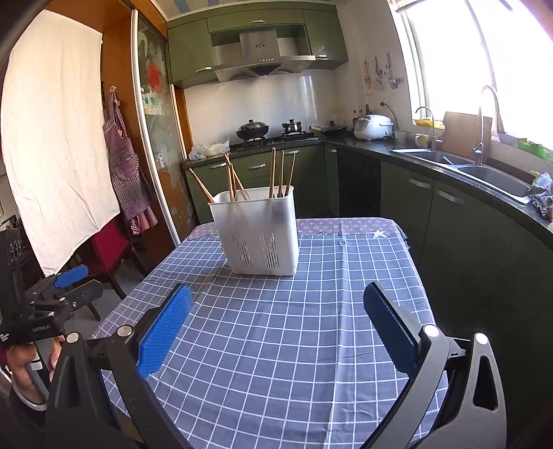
viewer distance to the surface at (350, 156) - 133.6 centimeters.
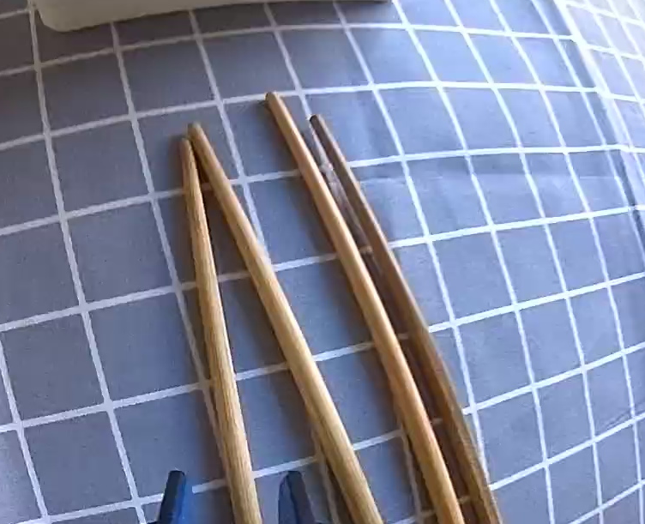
viewer distance to the surface at (120, 442) - 12.6 centimeters.
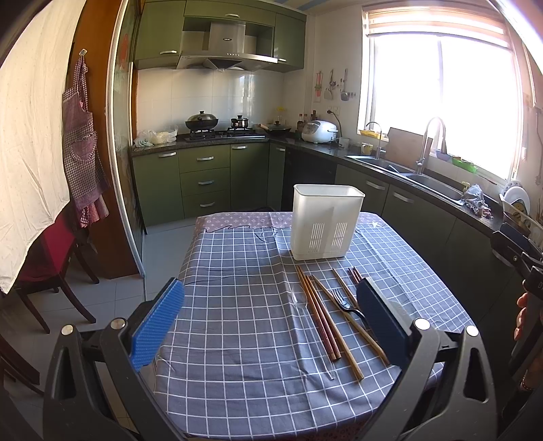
viewer distance to the surface at (350, 74) - 147.1 centimeters.
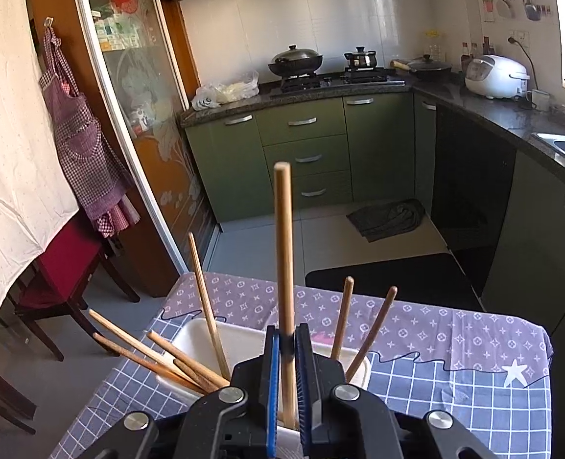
viewer distance to the surface at (41, 167) - 86.5 centimeters.
